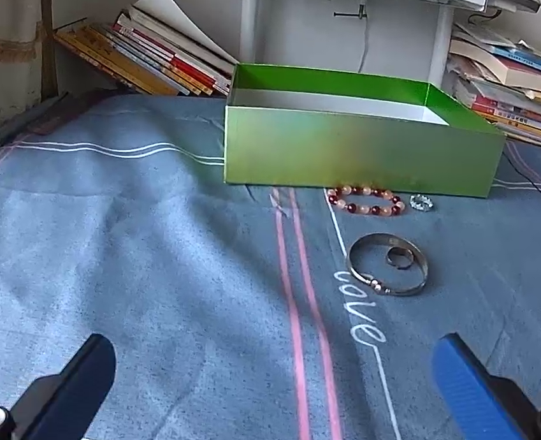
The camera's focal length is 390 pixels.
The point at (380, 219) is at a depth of 31.9 cm.
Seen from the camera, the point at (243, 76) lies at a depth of 48.4 cm.
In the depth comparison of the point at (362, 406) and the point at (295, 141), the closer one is the point at (362, 406).
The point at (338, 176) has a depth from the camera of 35.0 cm.
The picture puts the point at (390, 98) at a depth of 50.9 cm.
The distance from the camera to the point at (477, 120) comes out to 38.1 cm.
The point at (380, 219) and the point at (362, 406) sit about 18.0 cm from each other.
